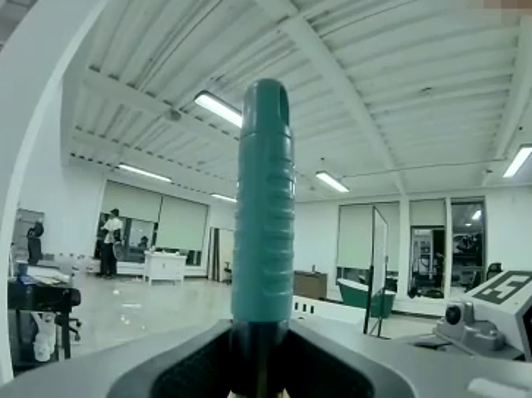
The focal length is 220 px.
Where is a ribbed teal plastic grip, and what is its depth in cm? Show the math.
Location: (261, 296)
Endpoints: (238, 199), (294, 201)
Span in pixels = √((294 - 238)² + (201 - 199)²) = 56 px
True span ≈ 2.2 cm
Depth = focal length · true span / span in pixels = 220 · 2.2 / 56 = 8.6 cm
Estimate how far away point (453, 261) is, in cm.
363.6
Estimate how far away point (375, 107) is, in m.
2.210
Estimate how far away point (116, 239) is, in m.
4.840
